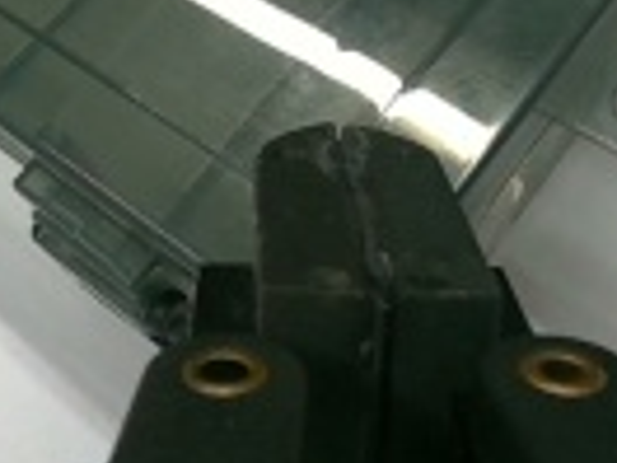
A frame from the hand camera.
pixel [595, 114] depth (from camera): 13.1 centimeters
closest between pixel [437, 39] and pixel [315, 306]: pixel [315, 306]
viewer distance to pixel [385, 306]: 7.8 centimeters
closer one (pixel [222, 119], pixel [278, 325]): pixel [278, 325]
